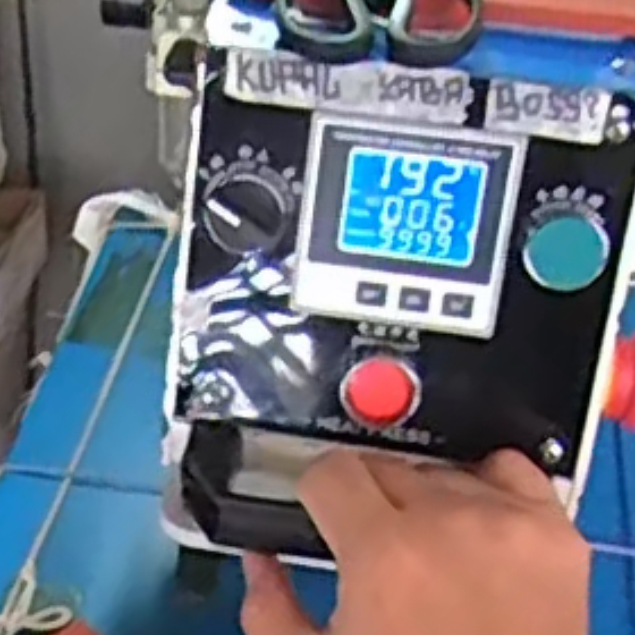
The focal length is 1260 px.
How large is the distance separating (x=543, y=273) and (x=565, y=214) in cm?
2.1

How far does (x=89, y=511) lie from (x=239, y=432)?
23.9 centimetres

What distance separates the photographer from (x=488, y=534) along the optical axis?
0.410m

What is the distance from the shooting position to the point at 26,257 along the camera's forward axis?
1.216 m

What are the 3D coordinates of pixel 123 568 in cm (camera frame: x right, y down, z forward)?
(-10.1, 13.1, 65.1)

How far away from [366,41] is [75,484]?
37.2 cm

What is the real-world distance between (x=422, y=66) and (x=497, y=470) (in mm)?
140

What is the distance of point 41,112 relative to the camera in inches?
47.28

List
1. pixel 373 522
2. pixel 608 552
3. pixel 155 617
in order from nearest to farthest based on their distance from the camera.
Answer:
pixel 373 522
pixel 155 617
pixel 608 552

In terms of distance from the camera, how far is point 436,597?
0.401m

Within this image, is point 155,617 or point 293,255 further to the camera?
point 155,617

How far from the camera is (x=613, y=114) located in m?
0.428

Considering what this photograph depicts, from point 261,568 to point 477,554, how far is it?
3.28 inches

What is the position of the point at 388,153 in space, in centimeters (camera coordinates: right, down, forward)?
(2.4, -5.6, 43.4)

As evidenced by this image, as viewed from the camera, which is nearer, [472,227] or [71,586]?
[472,227]

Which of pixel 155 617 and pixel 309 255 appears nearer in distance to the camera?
pixel 309 255

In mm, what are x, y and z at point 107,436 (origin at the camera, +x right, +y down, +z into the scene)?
(-124, 70, 737)

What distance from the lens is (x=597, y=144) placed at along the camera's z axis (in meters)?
0.430

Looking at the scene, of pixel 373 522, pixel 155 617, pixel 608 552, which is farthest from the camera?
pixel 608 552

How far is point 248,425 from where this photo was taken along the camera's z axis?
474 millimetres

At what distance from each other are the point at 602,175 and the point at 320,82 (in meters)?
0.099

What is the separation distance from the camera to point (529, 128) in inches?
17.03

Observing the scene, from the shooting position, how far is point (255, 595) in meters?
0.443
